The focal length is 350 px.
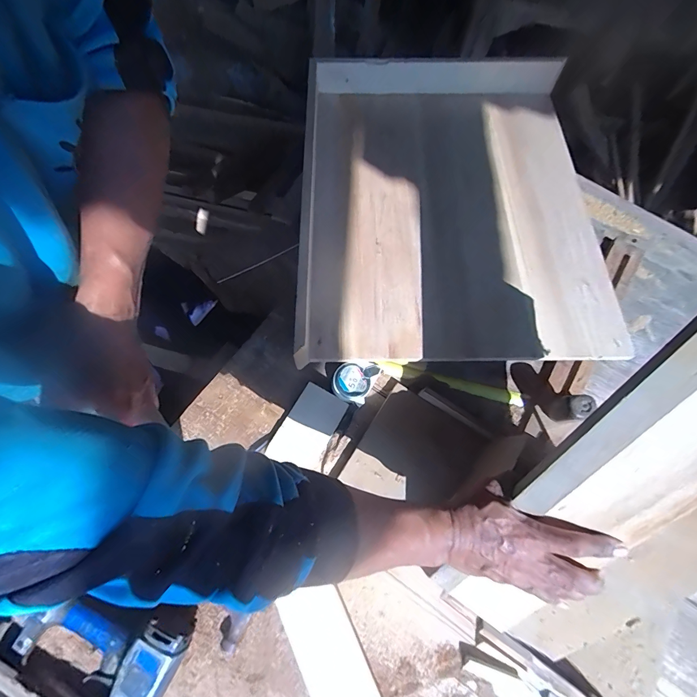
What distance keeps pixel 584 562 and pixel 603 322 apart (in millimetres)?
376

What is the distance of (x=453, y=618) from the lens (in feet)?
1.505

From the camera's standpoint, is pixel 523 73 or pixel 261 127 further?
pixel 261 127

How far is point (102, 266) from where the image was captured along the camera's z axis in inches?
11.35

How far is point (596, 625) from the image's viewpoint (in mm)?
377

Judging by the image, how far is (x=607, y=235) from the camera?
0.675m

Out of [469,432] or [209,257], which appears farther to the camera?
[209,257]

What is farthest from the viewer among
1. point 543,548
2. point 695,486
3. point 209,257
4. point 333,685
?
point 209,257

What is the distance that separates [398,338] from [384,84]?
52.2 cm

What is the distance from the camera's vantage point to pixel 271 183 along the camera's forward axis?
1588 mm

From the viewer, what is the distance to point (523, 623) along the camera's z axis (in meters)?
0.408

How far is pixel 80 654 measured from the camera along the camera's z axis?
0.429 meters

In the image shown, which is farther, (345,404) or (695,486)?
(345,404)

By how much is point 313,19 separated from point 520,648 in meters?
1.777

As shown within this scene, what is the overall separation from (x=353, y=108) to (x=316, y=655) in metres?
0.884

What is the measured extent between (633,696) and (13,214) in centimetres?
79.4

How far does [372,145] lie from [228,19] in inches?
46.93

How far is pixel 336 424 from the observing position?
1.733 feet

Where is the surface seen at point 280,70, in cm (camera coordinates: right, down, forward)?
(-26.8, -109.4, 138.1)

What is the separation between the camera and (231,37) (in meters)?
1.359

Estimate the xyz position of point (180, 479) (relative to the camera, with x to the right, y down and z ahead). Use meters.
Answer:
(-0.094, 0.073, 0.196)

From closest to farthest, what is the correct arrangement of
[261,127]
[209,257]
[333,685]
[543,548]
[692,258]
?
[543,548] → [333,685] → [692,258] → [209,257] → [261,127]

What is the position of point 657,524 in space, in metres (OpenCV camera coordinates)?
(0.272, 0.155, 0.309)
